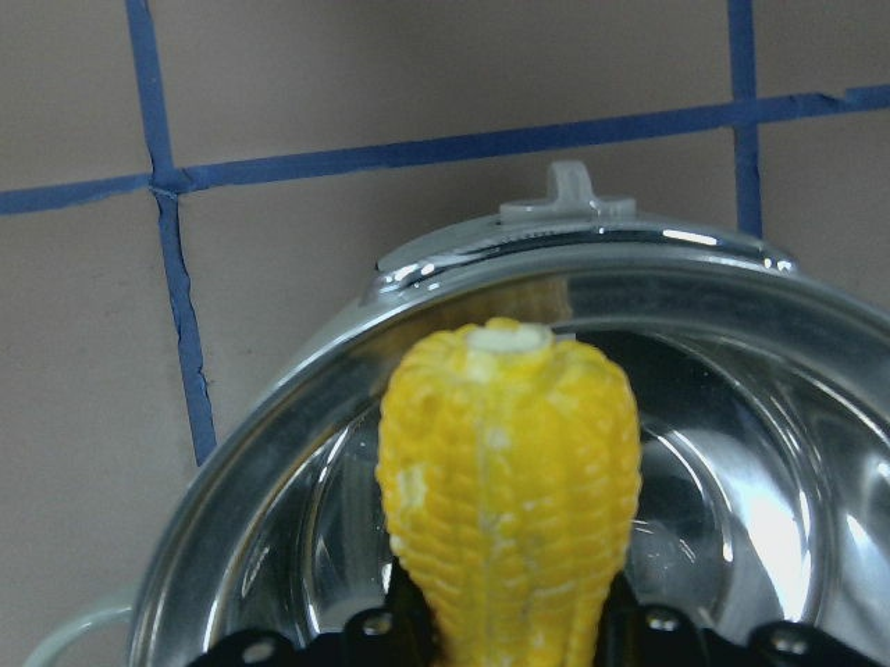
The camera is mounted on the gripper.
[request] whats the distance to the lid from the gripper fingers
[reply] 0.134 metres
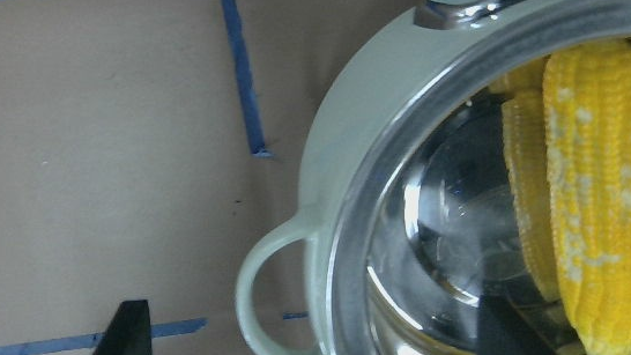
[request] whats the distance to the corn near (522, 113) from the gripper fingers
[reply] 0.178 metres
